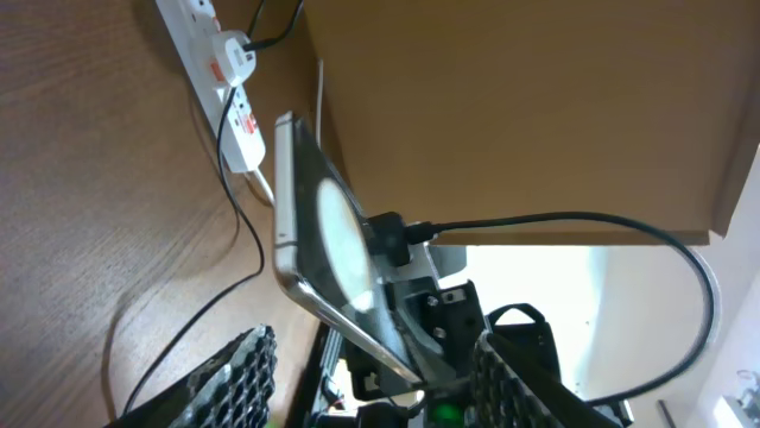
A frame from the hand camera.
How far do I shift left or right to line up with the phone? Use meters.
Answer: left 0.013
